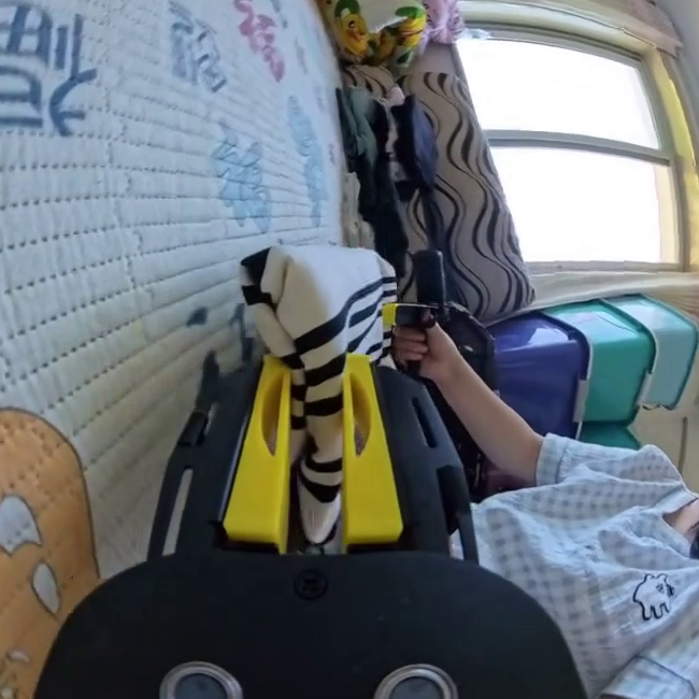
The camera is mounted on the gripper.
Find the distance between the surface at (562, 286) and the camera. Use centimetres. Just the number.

119.0

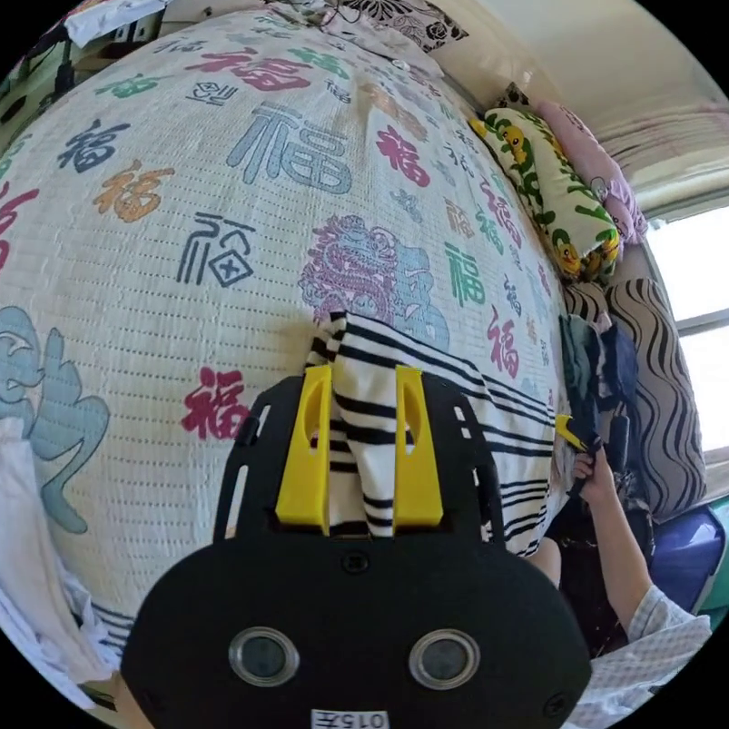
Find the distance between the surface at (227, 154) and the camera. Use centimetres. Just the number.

17.4

